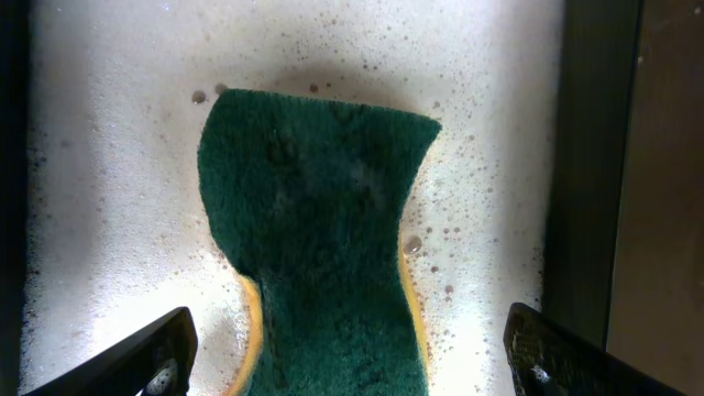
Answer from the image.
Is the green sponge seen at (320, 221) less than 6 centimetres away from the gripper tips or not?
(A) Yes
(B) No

A

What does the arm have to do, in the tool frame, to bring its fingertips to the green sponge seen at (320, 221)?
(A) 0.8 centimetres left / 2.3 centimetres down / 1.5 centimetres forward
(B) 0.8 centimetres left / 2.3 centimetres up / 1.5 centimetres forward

B

